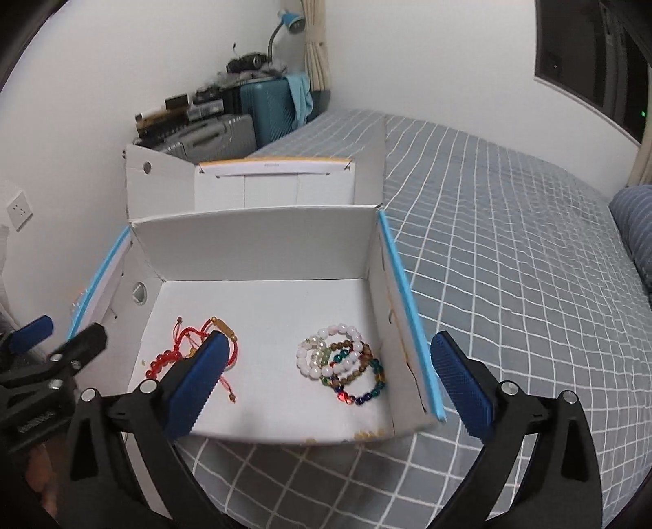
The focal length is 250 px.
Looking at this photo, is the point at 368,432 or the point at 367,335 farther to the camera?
the point at 367,335

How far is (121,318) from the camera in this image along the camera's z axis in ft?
0.749

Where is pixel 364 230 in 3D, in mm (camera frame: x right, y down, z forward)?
(38, -41, 294)

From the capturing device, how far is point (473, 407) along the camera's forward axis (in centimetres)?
6.5

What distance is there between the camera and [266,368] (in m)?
0.256

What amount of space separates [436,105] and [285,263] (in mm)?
1043

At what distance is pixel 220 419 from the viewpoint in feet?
0.683

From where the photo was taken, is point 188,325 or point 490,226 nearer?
point 188,325

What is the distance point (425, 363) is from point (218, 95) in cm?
100.5

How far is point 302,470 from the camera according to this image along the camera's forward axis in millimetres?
177

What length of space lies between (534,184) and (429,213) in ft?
1.881

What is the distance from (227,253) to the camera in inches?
12.07

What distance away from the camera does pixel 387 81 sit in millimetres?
906

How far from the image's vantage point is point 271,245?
303mm

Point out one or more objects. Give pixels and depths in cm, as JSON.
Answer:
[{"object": "grey checked bedspread", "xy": [509, 244], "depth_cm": 43.4}]

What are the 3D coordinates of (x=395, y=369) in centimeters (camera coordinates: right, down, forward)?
(5.7, 9.5, 20.9)

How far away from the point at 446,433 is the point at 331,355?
0.513 feet
